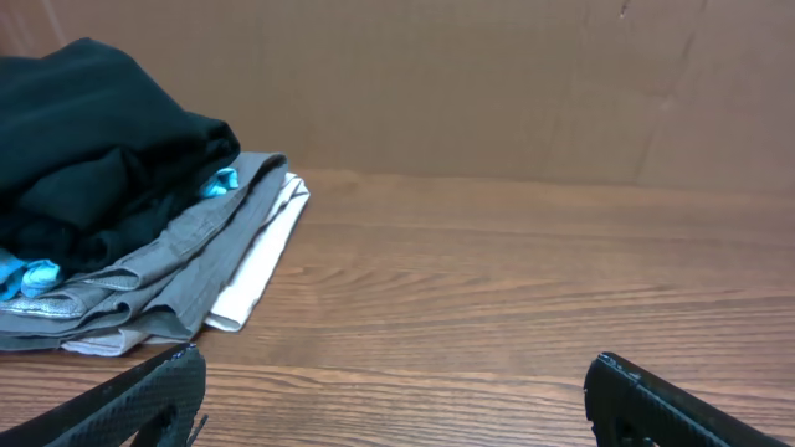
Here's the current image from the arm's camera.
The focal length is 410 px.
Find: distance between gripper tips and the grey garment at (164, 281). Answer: The grey garment at (164, 281) is located 0.265m from the end effector's fingertips.
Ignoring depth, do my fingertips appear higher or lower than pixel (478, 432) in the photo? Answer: The fingertips are higher in the photo.
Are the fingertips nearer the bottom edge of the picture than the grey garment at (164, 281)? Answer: Yes.
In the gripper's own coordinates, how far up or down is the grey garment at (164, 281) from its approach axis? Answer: The up/down move of the end effector in its own frame that lines it up with the grey garment at (164, 281) is 0.096m down.
